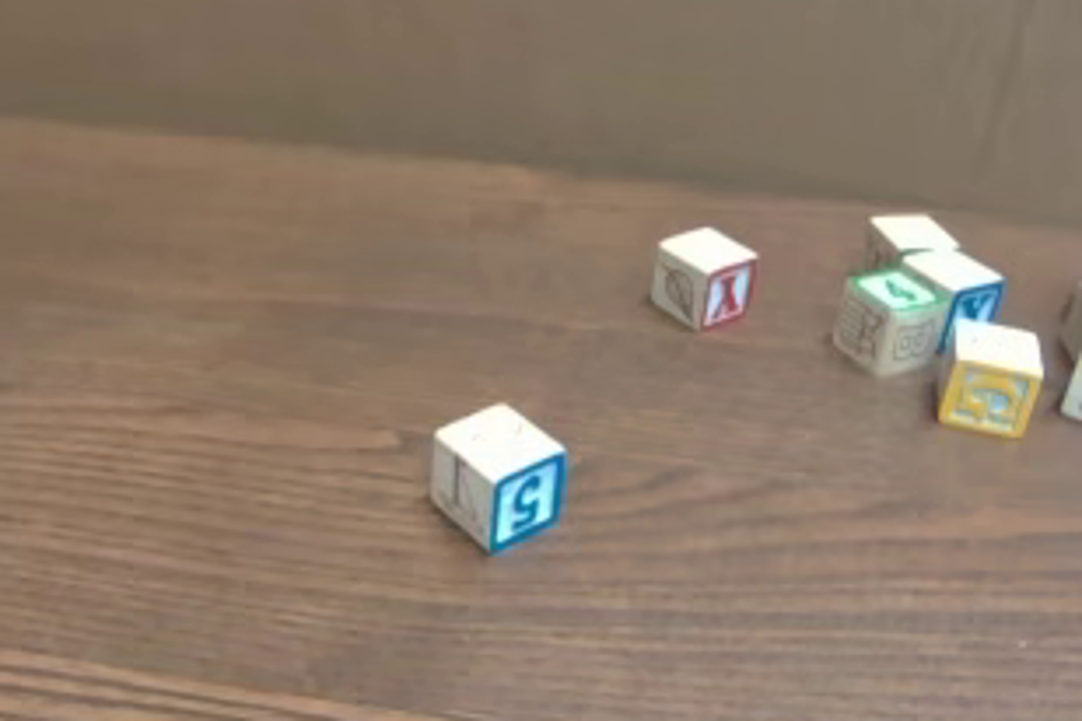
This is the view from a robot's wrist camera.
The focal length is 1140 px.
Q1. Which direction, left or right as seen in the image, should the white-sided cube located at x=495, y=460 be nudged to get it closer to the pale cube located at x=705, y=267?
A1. right

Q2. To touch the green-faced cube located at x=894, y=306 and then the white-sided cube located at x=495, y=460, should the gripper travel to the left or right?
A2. left

